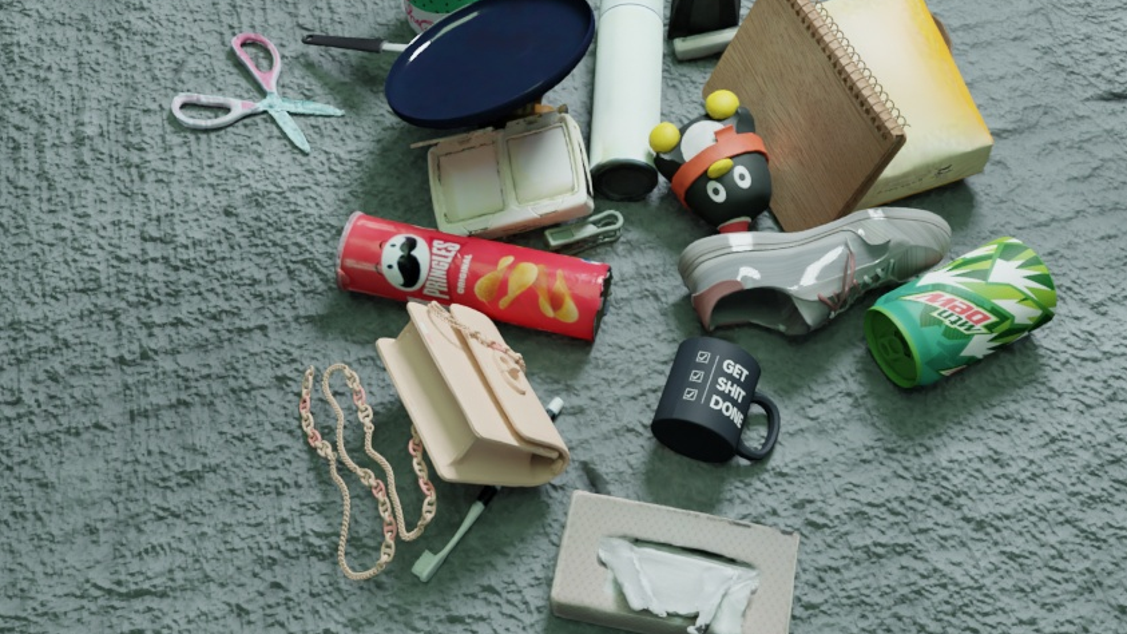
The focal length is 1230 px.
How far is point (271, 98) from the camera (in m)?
1.21
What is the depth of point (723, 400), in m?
0.97
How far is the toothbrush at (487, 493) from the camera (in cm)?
99.4
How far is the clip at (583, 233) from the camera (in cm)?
111.6
